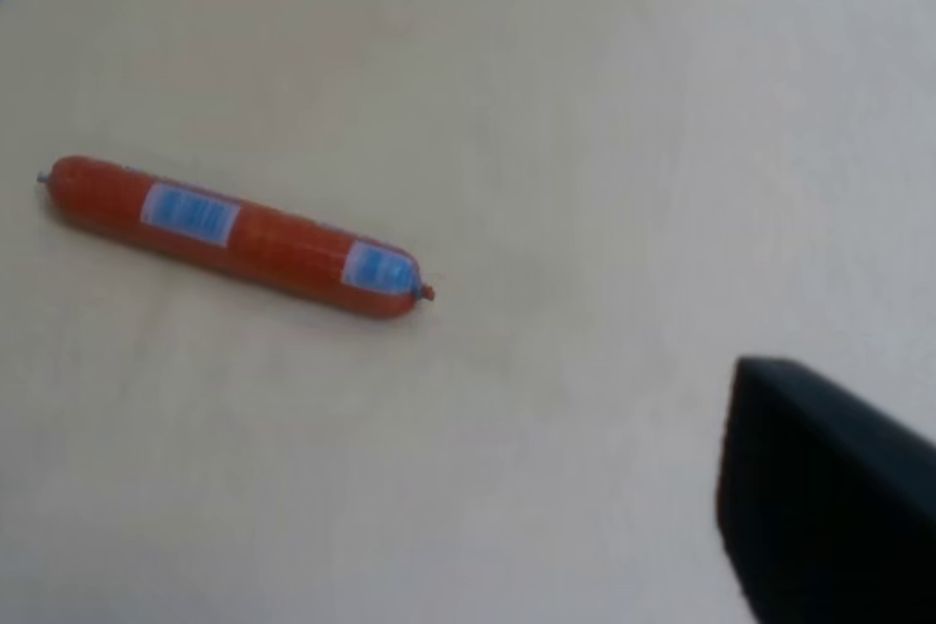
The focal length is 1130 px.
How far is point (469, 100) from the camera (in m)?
0.489
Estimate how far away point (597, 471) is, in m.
0.389
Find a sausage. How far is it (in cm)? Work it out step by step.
Location: (250, 240)
Endpoints: (39, 176), (433, 297)
Size in the image = √((433 − 39)² + (297 − 176)²) = 412 px
Physical size ≈ 17.0 cm
Distance = focal length × physical size / size in the image = 1130 × 17.0 / 412 = 46.6 cm
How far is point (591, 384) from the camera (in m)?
0.408
